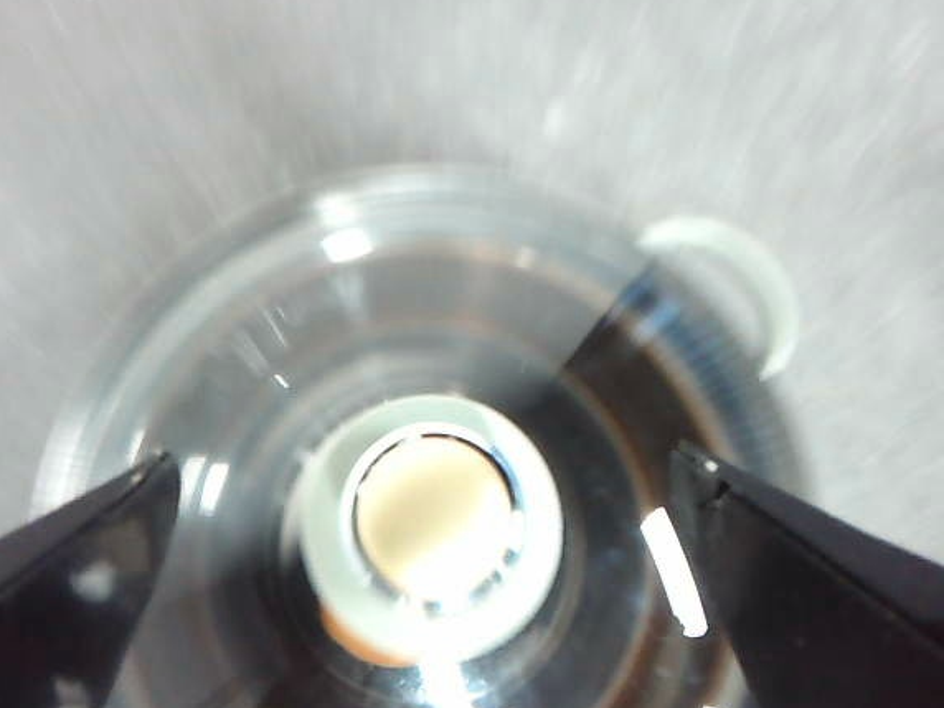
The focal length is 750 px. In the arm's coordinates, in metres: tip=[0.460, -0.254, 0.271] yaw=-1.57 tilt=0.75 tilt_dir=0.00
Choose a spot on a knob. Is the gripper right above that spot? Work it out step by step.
Knob: at (433, 520)
Where the gripper would land: (430, 517)
Gap right in the picture ~ 0.001 m
Gap up in the picture ~ 0.000 m
Picture right, in the arm's axes = (cos(yaw), sin(yaw)) = (cos(-1.57), sin(-1.57)) = (0.001, -1.000)
Picture up, in the arm's axes = (-sin(yaw), cos(yaw)) = (1.000, 0.001)
Move = gap right * picture right + gap up * picture up = 0.001 * (0.001, -1.000) + 0.000 * (1.000, 0.001) = (0.000, -0.001) m
Goal = tip + move = (0.460, -0.254) + (0.000, -0.001) = (0.460, -0.255) m
Length of the move = sqrt(0.000**2 + (-0.001)**2) = 0.001 m
Lined up (within 0.02 m)? 0.001 < 0.02, so yes
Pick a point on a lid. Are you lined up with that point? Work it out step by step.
Lid: at (220, 354)
Where the gripper would land: (430, 517)
Gap right in the picture ~ -0.074 m
Gap up in the picture ~ 0.066 m
Picture right, in the arm's axes = (cos(yaw), sin(yaw)) = (cos(-1.57), sin(-1.57)) = (0.001, -1.000)
Picture up, in the arm's axes = (-sin(yaw), cos(yaw)) = (1.000, 0.001)
Move = gap right * picture right + gap up * picture up = -0.074 * (0.001, -1.000) + 0.066 * (1.000, 0.001) = (0.066, 0.074) m
Goal = tip + move = (0.460, -0.254) + (0.066, 0.074) = (0.526, -0.180) m
Length of the move = sqrt(0.066**2 + 0.074**2) = 0.099 m
Lined up (within 0.02 m)? 0.099 >= 0.02, so no
